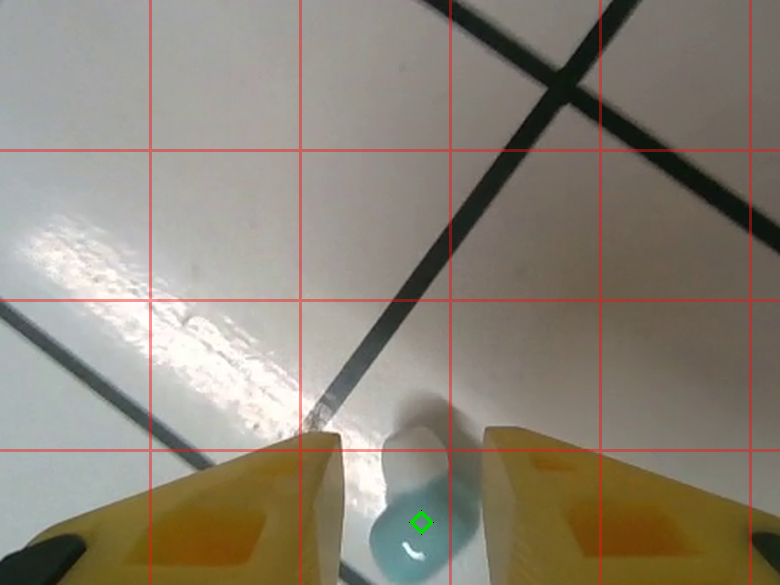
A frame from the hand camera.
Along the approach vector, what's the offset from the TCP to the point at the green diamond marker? roughly 0.5 inches
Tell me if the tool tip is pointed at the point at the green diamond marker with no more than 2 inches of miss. yes
